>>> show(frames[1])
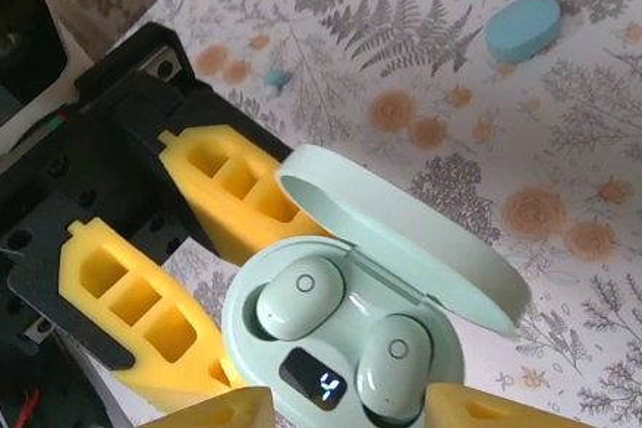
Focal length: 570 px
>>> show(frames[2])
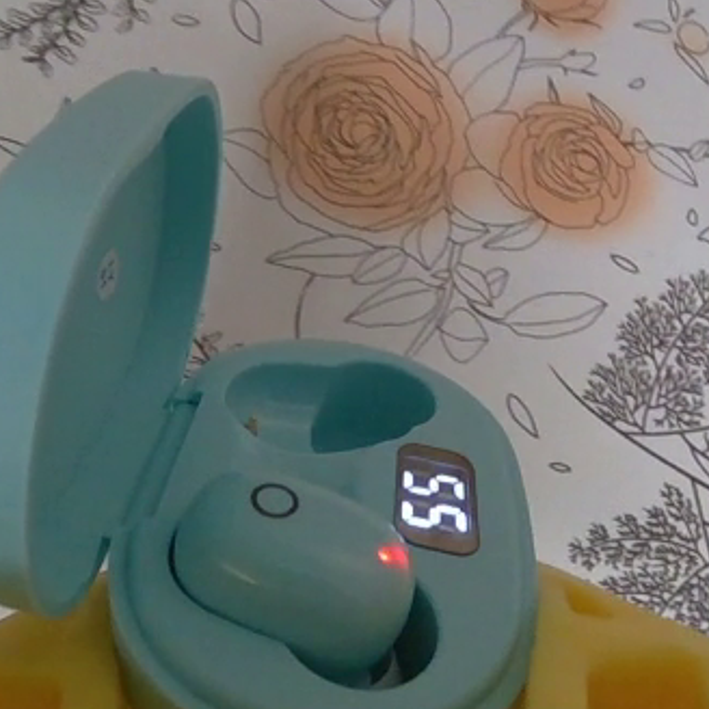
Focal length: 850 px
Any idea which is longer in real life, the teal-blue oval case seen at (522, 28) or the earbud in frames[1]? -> The teal-blue oval case.
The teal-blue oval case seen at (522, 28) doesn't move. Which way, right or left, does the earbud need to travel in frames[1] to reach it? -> Right.
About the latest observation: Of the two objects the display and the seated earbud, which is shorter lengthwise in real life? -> The display.
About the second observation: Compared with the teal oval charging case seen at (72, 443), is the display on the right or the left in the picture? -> Right.
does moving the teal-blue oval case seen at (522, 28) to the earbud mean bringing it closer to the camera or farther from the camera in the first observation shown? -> Closer.
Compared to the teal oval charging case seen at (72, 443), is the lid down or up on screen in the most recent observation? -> Up.
